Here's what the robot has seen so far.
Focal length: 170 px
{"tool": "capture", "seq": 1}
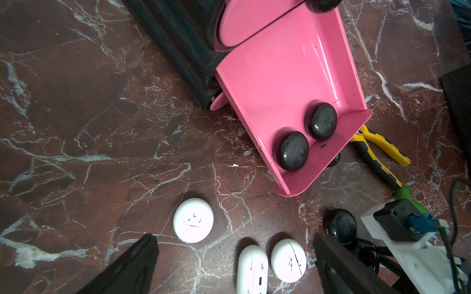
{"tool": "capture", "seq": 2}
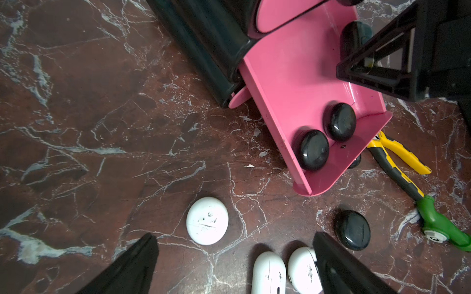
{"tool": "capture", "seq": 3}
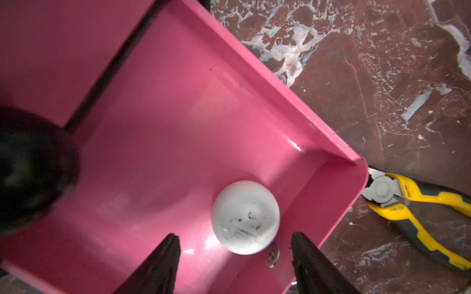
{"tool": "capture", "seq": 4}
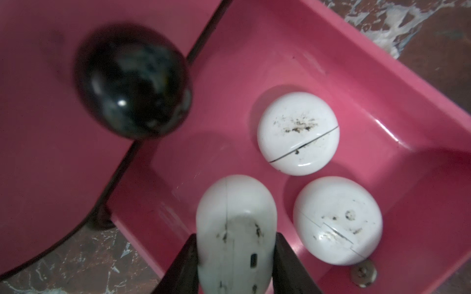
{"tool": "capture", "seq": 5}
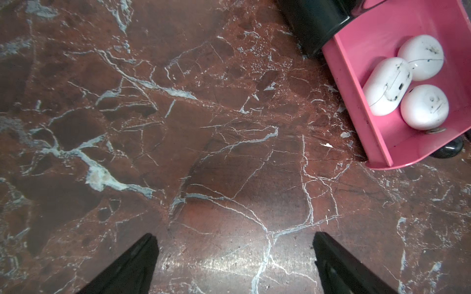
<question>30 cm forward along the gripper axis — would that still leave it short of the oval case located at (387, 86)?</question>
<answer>Nope</answer>
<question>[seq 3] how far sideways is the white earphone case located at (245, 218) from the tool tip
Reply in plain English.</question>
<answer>The left-right offset of the white earphone case located at (245, 218) with respect to the end effector is 0.7 cm right.</answer>
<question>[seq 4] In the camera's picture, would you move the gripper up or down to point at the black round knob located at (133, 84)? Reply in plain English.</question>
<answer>Judging by the wrist camera, the tool tip reaches alignment with the black round knob located at (133, 84) by moving up.</answer>
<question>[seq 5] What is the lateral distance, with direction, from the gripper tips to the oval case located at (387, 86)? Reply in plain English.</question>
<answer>Laterally, the oval case located at (387, 86) lies away from the gripper tips by 16.1 cm right.</answer>
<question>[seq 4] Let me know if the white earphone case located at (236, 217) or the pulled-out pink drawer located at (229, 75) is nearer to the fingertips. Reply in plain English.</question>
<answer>Checking the white earphone case located at (236, 217) against the pulled-out pink drawer located at (229, 75), the one nearer my gripper is the white earphone case.</answer>
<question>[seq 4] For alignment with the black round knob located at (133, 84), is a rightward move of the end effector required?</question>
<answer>Nope</answer>
